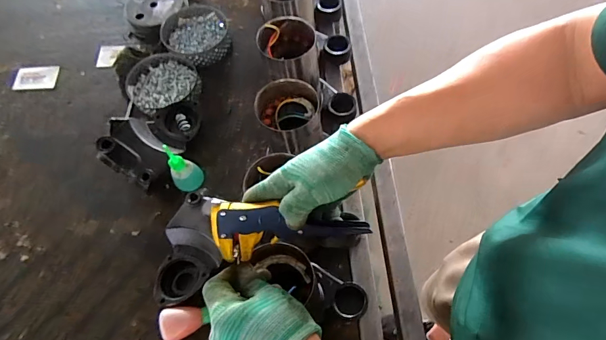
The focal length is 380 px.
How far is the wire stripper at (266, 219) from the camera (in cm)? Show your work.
Opposite edges: (210, 225), (371, 233)
Physical span ≈ 17.7 cm
Span in pixels = √((371 - 210)² + (233 - 225)²) = 161 px
Depth = focal length · physical span / span in pixels = 380 · 17.7 / 161 = 41.8 cm
